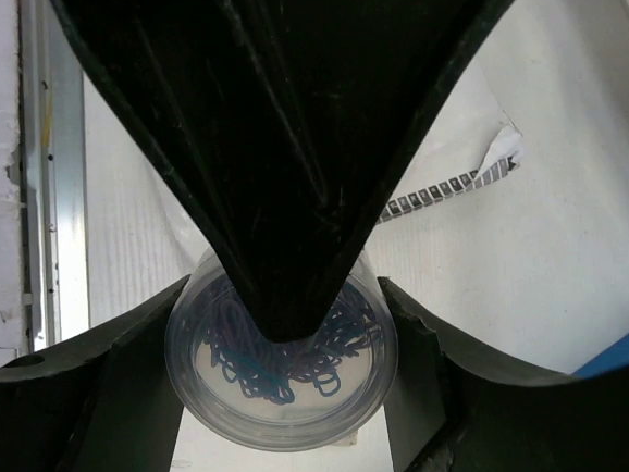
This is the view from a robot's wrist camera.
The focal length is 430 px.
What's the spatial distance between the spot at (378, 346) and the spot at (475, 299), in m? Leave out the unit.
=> 0.257
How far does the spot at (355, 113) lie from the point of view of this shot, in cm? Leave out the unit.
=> 7.0
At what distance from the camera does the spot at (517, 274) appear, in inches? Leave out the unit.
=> 13.5
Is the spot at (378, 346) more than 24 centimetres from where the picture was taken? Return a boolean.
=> False
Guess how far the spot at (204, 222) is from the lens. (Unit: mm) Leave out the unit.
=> 80
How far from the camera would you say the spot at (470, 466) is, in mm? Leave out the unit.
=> 68
